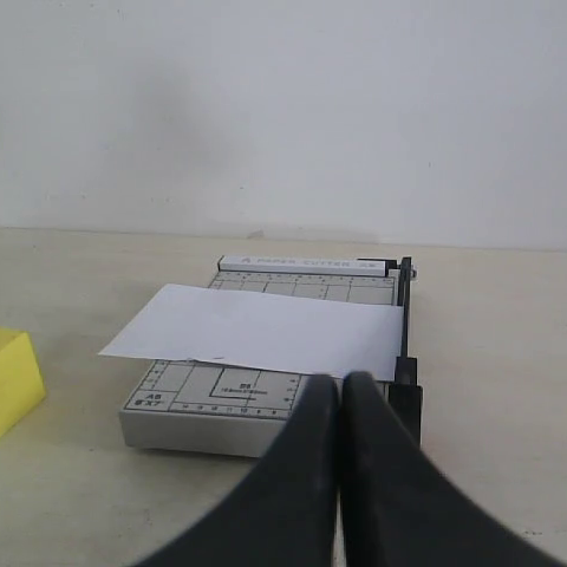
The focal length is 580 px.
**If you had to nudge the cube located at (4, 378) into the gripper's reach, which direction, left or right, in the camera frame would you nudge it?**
right

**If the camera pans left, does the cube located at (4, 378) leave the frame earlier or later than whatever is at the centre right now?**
later

